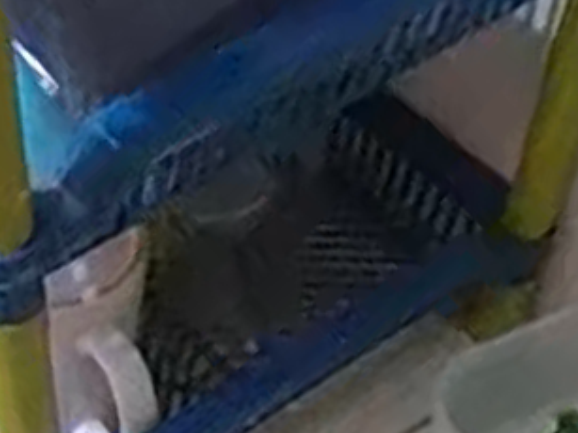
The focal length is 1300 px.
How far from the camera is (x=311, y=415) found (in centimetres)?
59.6

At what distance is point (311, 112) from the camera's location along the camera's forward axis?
44.3 centimetres

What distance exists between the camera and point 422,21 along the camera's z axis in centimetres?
44.4

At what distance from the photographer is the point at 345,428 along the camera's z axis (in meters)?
0.59

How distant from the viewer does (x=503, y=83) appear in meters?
0.59

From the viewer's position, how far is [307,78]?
427 mm

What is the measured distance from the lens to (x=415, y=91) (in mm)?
580

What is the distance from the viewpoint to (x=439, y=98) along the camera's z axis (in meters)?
0.58

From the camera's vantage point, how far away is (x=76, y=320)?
494 mm
